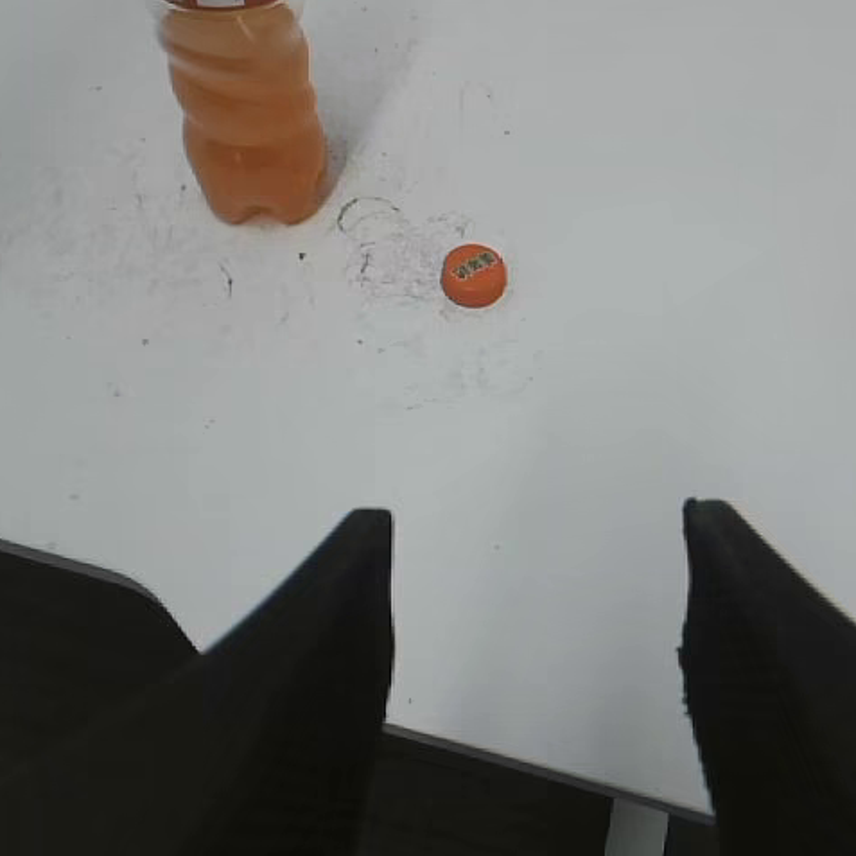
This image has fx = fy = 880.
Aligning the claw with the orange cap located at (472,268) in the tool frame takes 2.6 centimeters left and 3.9 centimeters down.
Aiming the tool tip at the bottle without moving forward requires 11.1 centimeters left and 5.3 centimeters up.
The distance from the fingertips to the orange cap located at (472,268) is 28.7 centimeters.
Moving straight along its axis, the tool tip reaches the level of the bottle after 26.7 centimeters.
